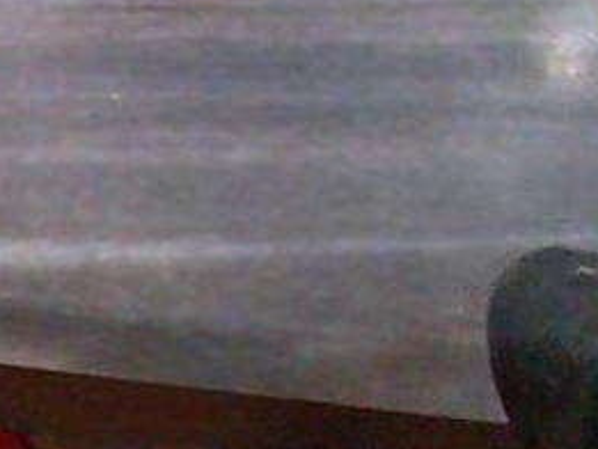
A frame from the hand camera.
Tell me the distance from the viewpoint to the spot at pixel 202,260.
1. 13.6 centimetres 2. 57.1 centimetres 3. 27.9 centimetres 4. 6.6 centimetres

1. 13.6 centimetres

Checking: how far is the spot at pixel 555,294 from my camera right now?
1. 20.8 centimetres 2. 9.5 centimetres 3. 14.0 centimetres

2. 9.5 centimetres

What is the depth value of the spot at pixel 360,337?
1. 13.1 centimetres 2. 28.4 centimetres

1. 13.1 centimetres

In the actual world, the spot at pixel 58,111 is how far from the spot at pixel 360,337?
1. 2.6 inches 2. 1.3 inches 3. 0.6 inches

1. 2.6 inches

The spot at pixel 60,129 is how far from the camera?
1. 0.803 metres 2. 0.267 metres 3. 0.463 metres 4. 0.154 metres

4. 0.154 metres

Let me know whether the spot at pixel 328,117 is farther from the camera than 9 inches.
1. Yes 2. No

2. No

